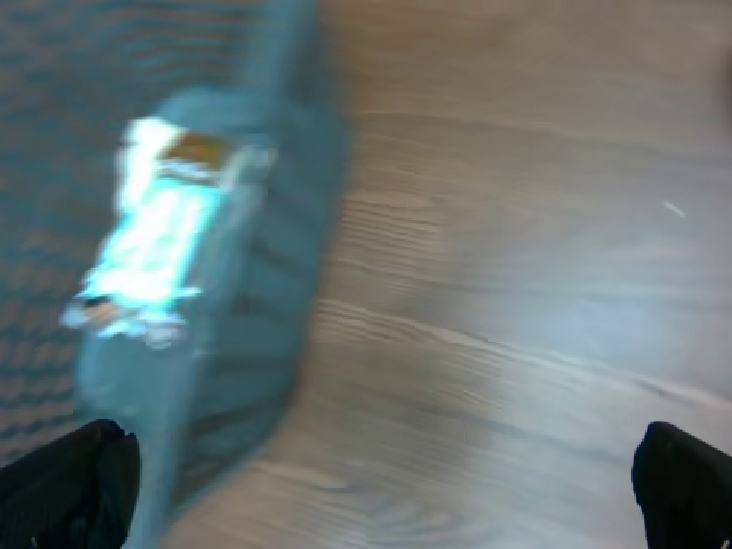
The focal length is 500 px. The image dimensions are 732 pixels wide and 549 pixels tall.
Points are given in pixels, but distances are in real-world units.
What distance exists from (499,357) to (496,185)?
0.547ft

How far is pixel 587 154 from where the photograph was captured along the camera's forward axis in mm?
473

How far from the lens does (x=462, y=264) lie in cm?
47.9

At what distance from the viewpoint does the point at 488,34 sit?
1.689ft

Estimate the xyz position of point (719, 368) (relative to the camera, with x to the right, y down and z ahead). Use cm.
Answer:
(30.3, 8.0, 42.0)

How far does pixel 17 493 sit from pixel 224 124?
0.50 metres

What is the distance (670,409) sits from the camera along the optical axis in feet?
1.38

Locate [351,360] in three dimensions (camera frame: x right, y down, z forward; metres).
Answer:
(-0.014, 0.084, 0.483)

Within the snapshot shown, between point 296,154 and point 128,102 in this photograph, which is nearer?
point 296,154

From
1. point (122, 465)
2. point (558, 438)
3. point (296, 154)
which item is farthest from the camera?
point (558, 438)

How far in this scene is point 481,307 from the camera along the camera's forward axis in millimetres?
468

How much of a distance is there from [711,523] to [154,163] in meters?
0.52

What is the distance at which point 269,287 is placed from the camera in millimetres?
331

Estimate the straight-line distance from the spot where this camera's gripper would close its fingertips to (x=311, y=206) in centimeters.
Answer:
31.4

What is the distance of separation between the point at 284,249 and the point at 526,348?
24.6cm

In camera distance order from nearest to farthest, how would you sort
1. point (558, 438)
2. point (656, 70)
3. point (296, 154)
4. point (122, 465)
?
1. point (122, 465)
2. point (296, 154)
3. point (558, 438)
4. point (656, 70)

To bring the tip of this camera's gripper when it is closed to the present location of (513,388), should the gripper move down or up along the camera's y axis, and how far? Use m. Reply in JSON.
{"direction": "down", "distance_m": 0.070}

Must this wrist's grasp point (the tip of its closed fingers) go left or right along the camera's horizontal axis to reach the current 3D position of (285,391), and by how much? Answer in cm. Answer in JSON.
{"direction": "left", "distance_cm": 7.5}

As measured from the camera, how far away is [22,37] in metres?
0.39

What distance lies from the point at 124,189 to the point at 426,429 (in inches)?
15.00

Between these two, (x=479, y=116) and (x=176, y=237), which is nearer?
(x=176, y=237)

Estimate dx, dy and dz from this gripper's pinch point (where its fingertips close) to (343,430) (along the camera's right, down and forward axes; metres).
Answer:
(-0.020, 0.115, 0.378)

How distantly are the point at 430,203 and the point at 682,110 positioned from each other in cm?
25.0

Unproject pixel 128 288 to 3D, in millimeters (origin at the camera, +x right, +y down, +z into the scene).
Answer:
(-217, 13, 452)

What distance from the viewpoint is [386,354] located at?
47.8 centimetres

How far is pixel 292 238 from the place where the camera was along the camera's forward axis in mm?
358
